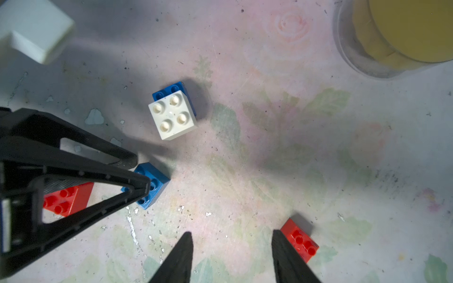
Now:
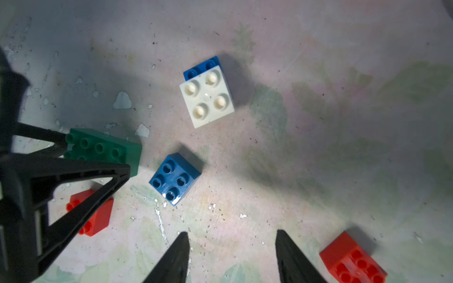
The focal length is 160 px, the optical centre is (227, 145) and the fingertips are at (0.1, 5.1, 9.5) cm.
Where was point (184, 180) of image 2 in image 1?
[154, 185]
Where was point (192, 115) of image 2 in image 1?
[159, 128]
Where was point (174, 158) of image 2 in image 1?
[145, 167]
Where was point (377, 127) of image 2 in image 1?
[305, 135]
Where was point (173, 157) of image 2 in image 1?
[144, 166]
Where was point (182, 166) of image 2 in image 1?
[153, 174]
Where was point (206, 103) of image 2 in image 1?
[170, 119]
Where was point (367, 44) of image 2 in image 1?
[293, 75]
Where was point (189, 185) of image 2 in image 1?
[159, 189]
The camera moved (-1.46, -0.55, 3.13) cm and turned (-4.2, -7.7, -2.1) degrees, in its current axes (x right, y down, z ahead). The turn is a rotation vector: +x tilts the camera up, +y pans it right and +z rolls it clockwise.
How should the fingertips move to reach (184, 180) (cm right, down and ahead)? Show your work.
Same point in image 1: (154, 185)
Lens distortion: small
Without the rotation = (154, 185) rotated by (4.2, 7.7, 2.1) degrees = (178, 169)
Parallax in y = 169 − 180 = -11 px
Pixels from centre = 169 − 145 = 24 px
Depth = (focal length × move down − pixels from centre × move ahead) / parallax = (160 × (-0.55) − 24 × 3.13) / (-11) = (-88 − 75.12) / (-11) = -163.12 / (-11) = 14.8 cm
Right of the camera ≈ -4.0 cm
Down from the camera ≈ 3.0 cm
Offset = (right, down, depth) − fingertips = (-4.0, 3.0, 14.8) − (0.1, 5.1, 9.5) = (-4.1, -2.1, 5.3) cm
Is that point where the fingertips would close? no
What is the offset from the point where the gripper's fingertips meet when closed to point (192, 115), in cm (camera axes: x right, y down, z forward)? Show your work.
Same point in image 1: (159, 128)
Lens distortion: small
Without the rotation = (159, 128) rotated by (4.2, 7.7, 2.1) degrees = (183, 115)
Parallax in x = 183 − 192 = -9 px, too small to triangulate
Depth ≈ 11.3 cm
Right of the camera = (x − centre x) × depth / focal length = (192 − 227) × 11.3 / 160 = -2.5 cm
Down from the camera = (y − centre y) × depth / focal length = (115 − 145) × 11.3 / 160 = -2.1 cm
Offset = (right, down, depth) − fingertips = (-2.5, -2.1, 11.3) − (0.1, 5.1, 9.5) = (-2.6, -7.2, 1.8) cm
Is that point where the fingertips would close? no
